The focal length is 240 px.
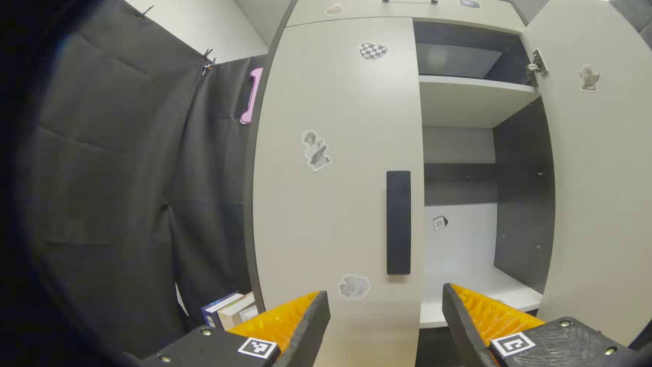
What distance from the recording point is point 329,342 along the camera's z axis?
0.345m

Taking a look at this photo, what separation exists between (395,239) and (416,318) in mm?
172

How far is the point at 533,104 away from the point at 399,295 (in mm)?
495

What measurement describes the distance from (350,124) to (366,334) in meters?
0.401

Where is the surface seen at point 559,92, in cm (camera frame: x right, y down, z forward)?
(38.0, -17.7, 22.1)

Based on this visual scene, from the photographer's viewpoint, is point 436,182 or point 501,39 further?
point 436,182

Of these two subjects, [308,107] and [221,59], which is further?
[221,59]

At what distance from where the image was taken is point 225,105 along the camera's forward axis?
1085 millimetres

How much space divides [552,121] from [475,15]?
0.314 meters

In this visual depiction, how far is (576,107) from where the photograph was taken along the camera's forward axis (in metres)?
0.189

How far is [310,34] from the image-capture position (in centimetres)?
40.8

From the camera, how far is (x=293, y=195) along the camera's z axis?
1.236 ft

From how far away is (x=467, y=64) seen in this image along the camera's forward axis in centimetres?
48.9

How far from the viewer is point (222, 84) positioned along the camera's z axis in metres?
1.110

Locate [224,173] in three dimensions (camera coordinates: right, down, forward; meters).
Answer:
(-0.479, -0.048, 1.034)

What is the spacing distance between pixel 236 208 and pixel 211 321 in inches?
23.99

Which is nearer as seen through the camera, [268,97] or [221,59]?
[268,97]

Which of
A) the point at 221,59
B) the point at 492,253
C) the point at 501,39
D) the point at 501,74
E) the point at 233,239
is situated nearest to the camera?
the point at 501,39

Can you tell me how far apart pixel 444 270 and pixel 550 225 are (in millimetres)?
375

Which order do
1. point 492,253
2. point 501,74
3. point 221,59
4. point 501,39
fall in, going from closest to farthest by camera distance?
point 501,39 → point 501,74 → point 492,253 → point 221,59

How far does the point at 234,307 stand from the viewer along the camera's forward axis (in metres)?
0.532

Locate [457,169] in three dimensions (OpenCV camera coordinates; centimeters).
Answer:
(37.0, -4.4, 59.5)

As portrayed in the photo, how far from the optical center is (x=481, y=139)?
0.577m
